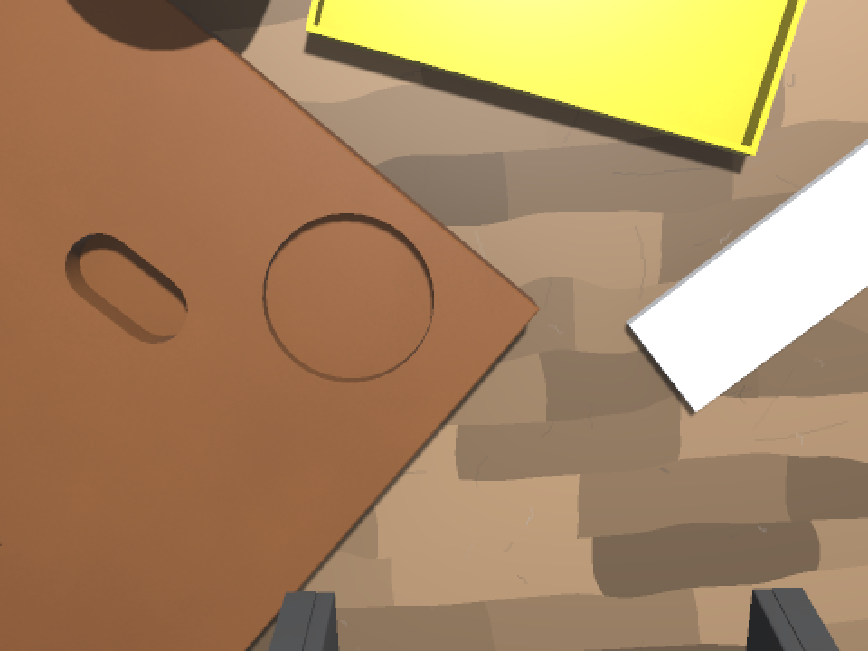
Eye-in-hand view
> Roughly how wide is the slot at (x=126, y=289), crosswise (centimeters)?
2
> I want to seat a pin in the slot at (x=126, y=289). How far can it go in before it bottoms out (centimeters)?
1
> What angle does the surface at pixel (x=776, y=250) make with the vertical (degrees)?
90
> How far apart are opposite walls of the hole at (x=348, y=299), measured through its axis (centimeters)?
4
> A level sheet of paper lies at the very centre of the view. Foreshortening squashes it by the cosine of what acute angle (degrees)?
11
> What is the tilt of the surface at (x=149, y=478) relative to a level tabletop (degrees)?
0
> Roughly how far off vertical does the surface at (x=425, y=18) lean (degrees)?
90
